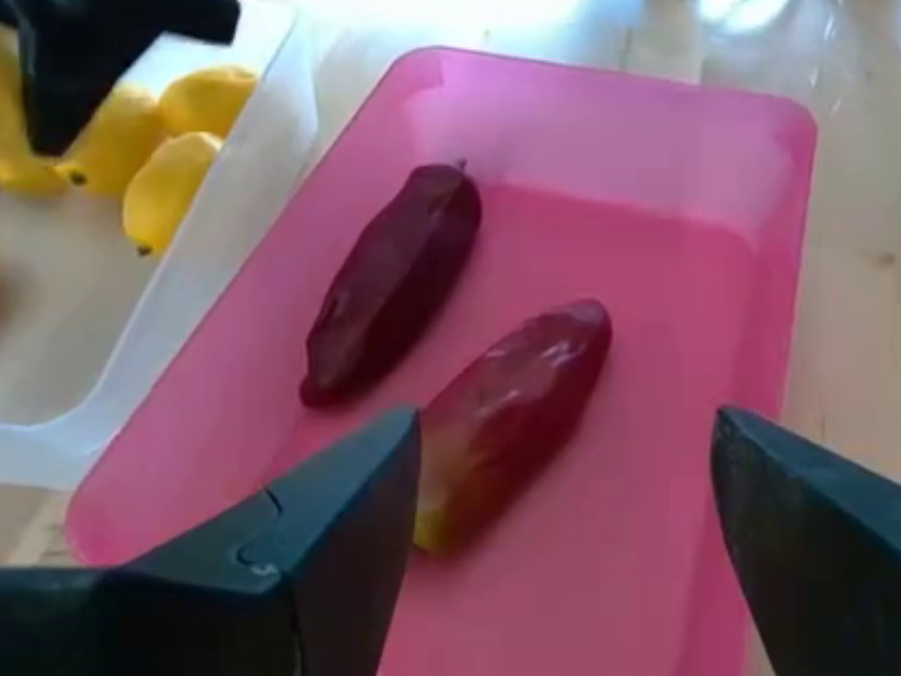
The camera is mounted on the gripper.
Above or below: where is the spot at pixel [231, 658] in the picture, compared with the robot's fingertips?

In the picture, the spot at pixel [231, 658] is below the robot's fingertips.

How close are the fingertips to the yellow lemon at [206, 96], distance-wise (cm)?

The gap is 32.0 cm.

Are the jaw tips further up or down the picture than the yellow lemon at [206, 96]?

In the picture, the jaw tips appear further down.

